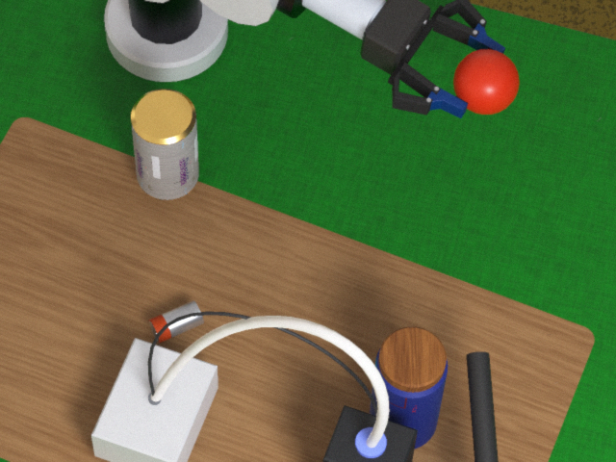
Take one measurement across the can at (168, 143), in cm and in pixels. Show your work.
True size ≈ 6.4 cm
Endpoints: (134, 146), (196, 142)
Size in the image = √((196 − 134)² + (146 − 142)²) = 62 px
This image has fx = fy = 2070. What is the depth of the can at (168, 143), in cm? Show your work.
Depth = focal length × true size ÷ size in the image = 2070 × 6.4 ÷ 62 = 213.7 cm
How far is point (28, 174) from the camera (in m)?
2.196
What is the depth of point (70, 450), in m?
2.046
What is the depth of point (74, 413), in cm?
206.5
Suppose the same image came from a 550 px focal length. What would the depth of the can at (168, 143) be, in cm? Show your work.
Depth = focal length × true size ÷ size in the image = 550 × 6.4 ÷ 62 = 56.8 cm
